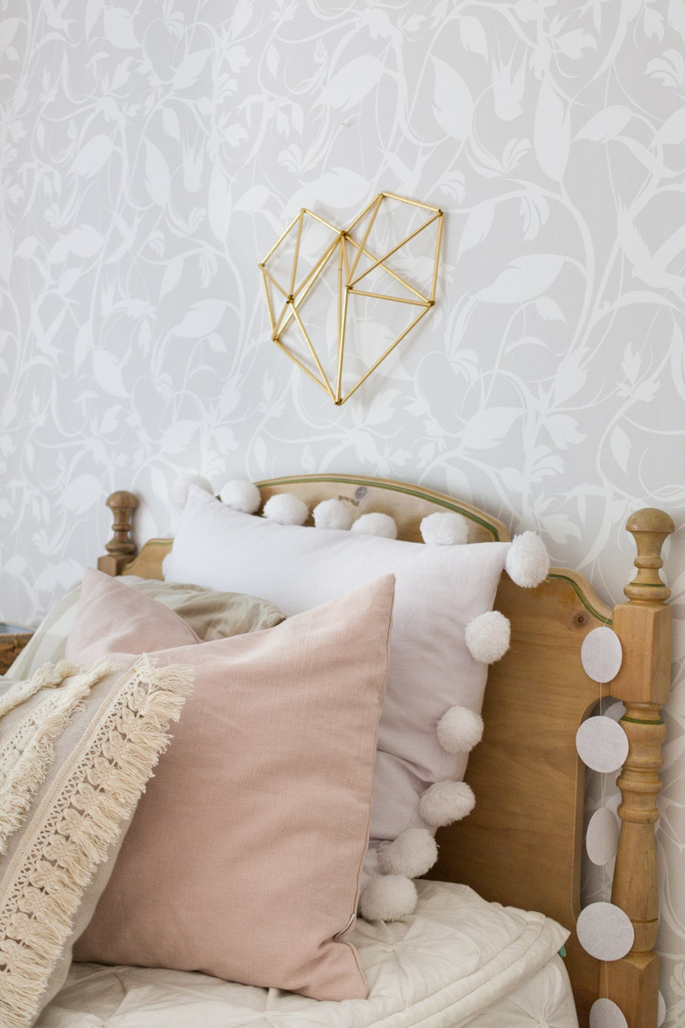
Question: Measure the width of the white pom pom seen at column 409, row 853 from the image.
(1) 0.1 ft
(2) 0.3 ft
Answer: 2

Question: Give the depth of the felt circle garland seen at column 603, row 822 relative to the camera.
(1) 3.1 ft
(2) 1.6 ft
(3) 6.0 ft
(4) 11.4 ft
Answer: 3

Question: Using depth, how far is the felt circle garland seen at column 603, row 822 from the white pom pom seen at column 409, row 853?
(1) 0.9 ft
(2) 1.5 ft
Answer: 1

